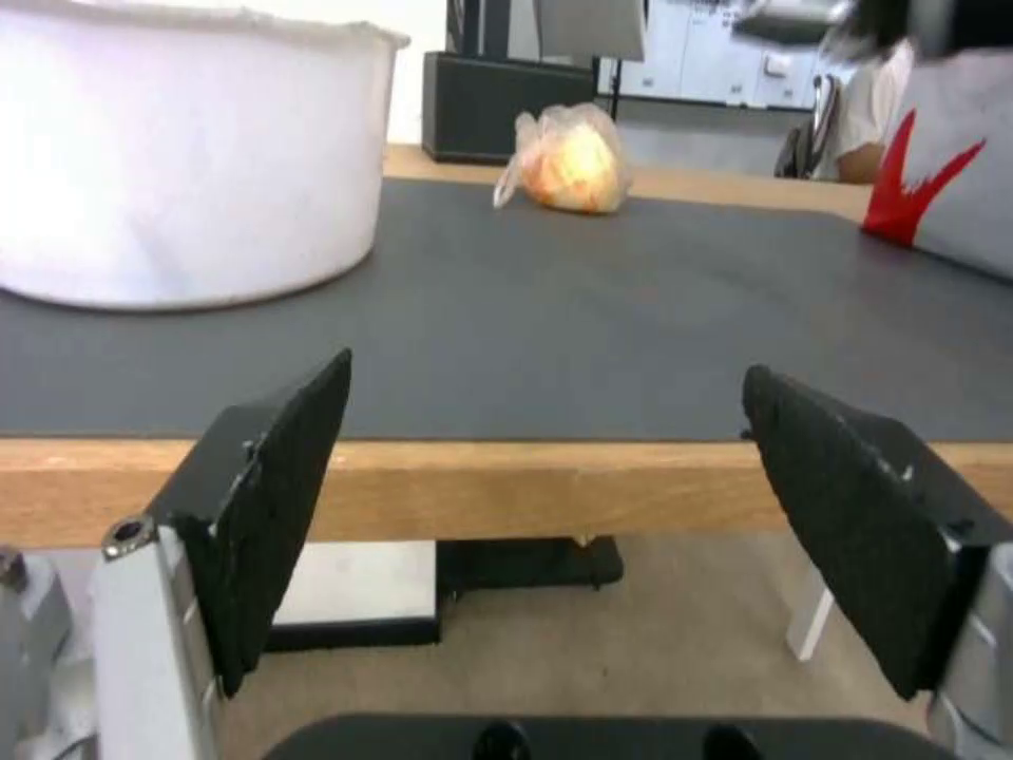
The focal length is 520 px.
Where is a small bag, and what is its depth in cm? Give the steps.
Position in the image: (570, 157)
Opposite edges: (512, 154), (625, 160)
Span in pixels = sqrt((625 - 512)^2 + (160 - 154)^2) = 113 px
True span: about 10.1 cm
Depth = focal length * true span / span in pixels = 520 * 10.1 / 113 = 46.5 cm
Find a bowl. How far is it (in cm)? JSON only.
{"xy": [202, 157], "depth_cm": 21.1}
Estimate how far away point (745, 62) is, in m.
2.75
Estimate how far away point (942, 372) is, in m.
0.27
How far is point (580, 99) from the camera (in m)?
0.66
